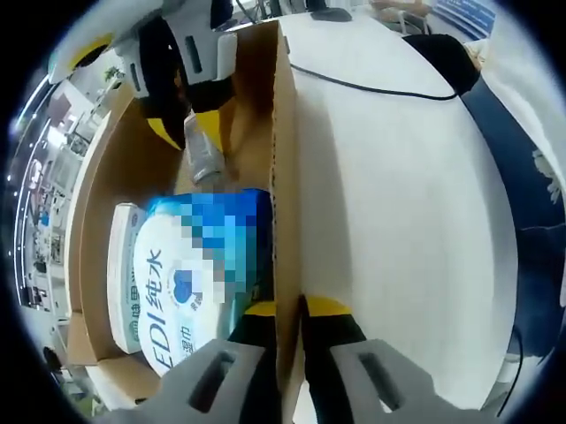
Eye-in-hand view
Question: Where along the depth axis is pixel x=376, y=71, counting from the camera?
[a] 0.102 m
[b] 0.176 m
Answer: [b]

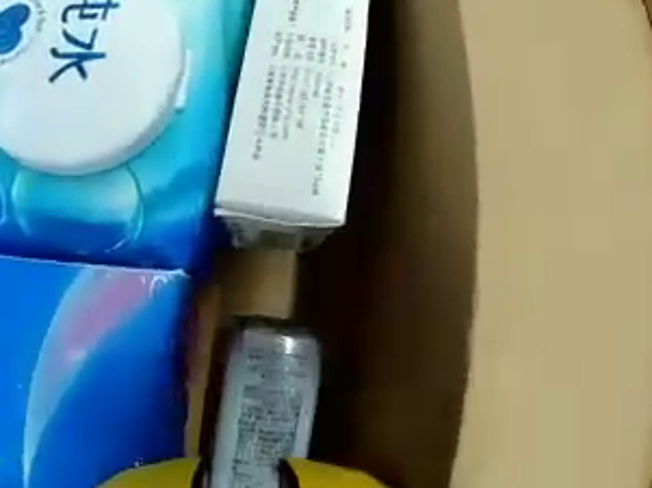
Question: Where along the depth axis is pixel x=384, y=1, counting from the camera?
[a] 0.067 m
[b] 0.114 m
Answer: [b]

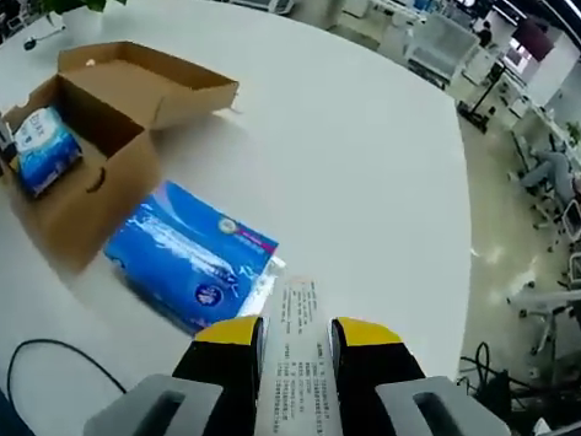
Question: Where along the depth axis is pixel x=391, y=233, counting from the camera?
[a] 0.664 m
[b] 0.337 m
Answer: [b]

